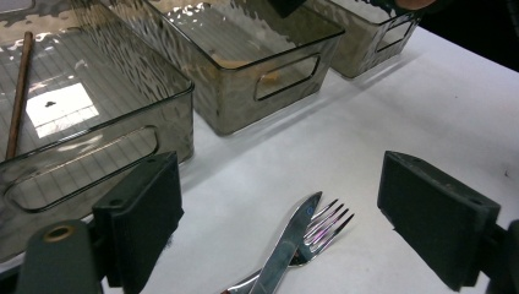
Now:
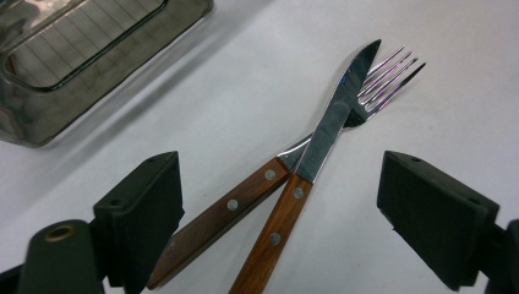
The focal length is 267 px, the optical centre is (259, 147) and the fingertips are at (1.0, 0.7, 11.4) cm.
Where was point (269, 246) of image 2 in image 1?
out of view
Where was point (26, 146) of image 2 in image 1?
out of view
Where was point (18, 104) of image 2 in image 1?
[1, 224]
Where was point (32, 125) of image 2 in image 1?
[4, 241]
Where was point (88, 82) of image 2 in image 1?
[72, 206]
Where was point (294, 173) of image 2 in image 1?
out of view
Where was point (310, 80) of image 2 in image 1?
[264, 220]
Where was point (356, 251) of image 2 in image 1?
out of view
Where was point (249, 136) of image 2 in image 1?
[204, 268]
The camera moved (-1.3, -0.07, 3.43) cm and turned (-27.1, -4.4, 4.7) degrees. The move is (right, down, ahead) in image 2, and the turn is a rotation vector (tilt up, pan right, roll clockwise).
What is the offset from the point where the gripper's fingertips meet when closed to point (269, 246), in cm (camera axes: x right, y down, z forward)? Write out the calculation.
Same point in image 1: out of view, so can't triangulate
Depth by eye ≈ 14.4 cm
Right of the camera = (x - centre x) * depth / focal length = (269 - 259) * 14.4 / 267 = 0.5 cm
Down from the camera = (y - centre y) * depth / focal length = (246 - 147) * 14.4 / 267 = 5.3 cm
From the fingertips = (right, down, depth) - fingertips = (0.5, 5.3, 14.4) - (1.0, 0.7, 11.4) = (-0.5, 4.6, 3.0) cm
Between the fingers? no
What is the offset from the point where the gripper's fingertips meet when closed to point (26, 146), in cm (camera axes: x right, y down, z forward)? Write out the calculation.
Same point in image 1: out of view, so can't triangulate
Depth by eye ≈ 14.8 cm
Right of the camera ≈ -13.1 cm
Down from the camera ≈ -0.1 cm
From the fingertips = (right, down, depth) - fingertips = (-13.1, -0.1, 14.8) - (1.0, 0.7, 11.4) = (-14.1, -0.8, 3.4) cm
Between the fingers? no
